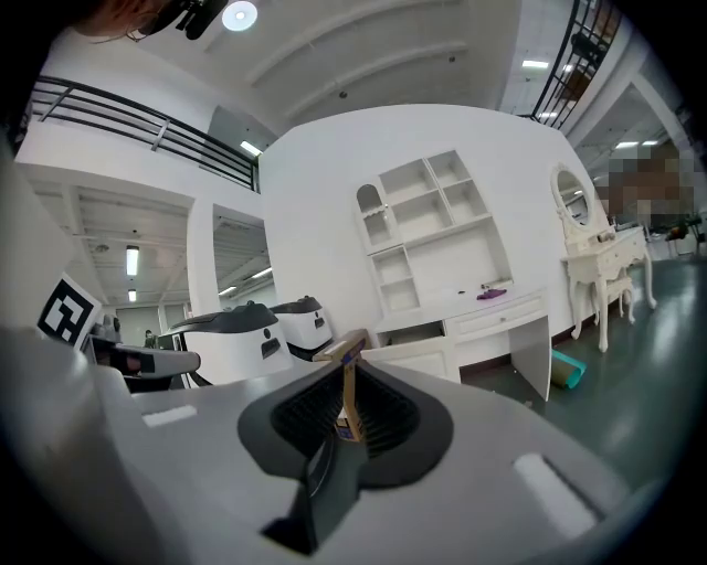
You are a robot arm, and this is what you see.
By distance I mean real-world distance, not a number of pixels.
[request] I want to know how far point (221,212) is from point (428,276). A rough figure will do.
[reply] 2.4 m
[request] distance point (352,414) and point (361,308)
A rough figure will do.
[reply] 0.9 m
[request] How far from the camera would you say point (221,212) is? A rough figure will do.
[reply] 1.7 m
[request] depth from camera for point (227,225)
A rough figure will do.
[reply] 2.3 m
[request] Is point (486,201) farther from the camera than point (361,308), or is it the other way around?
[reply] point (361,308)
